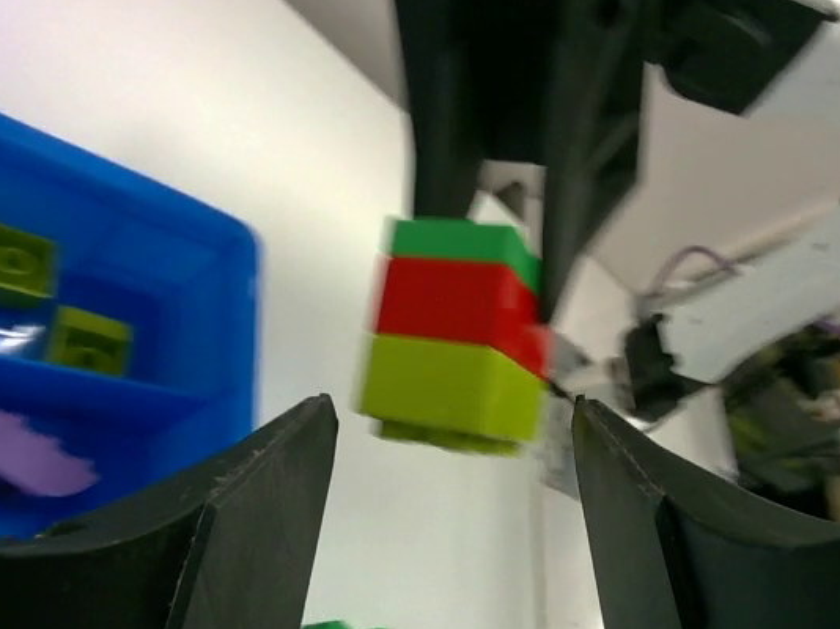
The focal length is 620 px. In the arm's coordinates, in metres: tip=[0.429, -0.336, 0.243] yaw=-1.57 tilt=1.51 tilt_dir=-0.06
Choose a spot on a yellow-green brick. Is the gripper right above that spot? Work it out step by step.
Yellow-green brick: at (422, 381)
Where the gripper would land: (451, 410)
Offset right in the picture ~ -0.014 m
Offset up in the picture ~ 0.000 m
Picture right, in the arm's axes = (cos(yaw), sin(yaw)) = (cos(-1.57), sin(-1.57)) = (0.001, -1.000)
Picture up, in the arm's axes = (-sin(yaw), cos(yaw)) = (1.000, 0.001)
Move = offset right * picture right + offset up * picture up = -0.014 * (0.001, -1.000) + 0.000 * (1.000, 0.001) = (0.000, 0.014) m
Goal = tip + move = (0.429, -0.336) + (0.000, 0.014) = (0.429, -0.322) m
Length of the move = sqrt(0.000**2 + 0.014**2) = 0.014 m
Lined up (within 0.02 m)? 0.014 < 0.02, so yes
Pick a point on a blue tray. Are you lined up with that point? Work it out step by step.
Blue tray: at (150, 258)
Where the gripper would land: (451, 410)
Offset right in the picture ~ -0.035 m
Offset up in the picture ~ 0.148 m
Picture right, in the arm's axes = (cos(yaw), sin(yaw)) = (cos(-1.57), sin(-1.57)) = (0.001, -1.000)
Picture up, in the arm's axes = (-sin(yaw), cos(yaw)) = (1.000, 0.001)
Move = offset right * picture right + offset up * picture up = -0.035 * (0.001, -1.000) + 0.148 * (1.000, 0.001) = (0.148, 0.035) m
Goal = tip + move = (0.429, -0.336) + (0.148, 0.035) = (0.577, -0.301) m
Length of the move = sqrt(0.148**2 + 0.035**2) = 0.152 m
Lined up (within 0.02 m)? 0.152 >= 0.02, so no
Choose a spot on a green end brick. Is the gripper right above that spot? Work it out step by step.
Green end brick: at (13, 274)
Where the gripper would land: (451, 410)
Offset right in the picture ~ -0.083 m
Offset up in the picture ~ 0.114 m
Picture right, in the arm's axes = (cos(yaw), sin(yaw)) = (cos(-1.57), sin(-1.57)) = (0.001, -1.000)
Picture up, in the arm's axes = (-sin(yaw), cos(yaw)) = (1.000, 0.001)
Move = offset right * picture right + offset up * picture up = -0.083 * (0.001, -1.000) + 0.114 * (1.000, 0.001) = (0.114, 0.083) m
Goal = tip + move = (0.429, -0.336) + (0.114, 0.083) = (0.543, -0.253) m
Length of the move = sqrt(0.114**2 + 0.083**2) = 0.141 m
Lined up (within 0.02 m)? 0.141 >= 0.02, so no
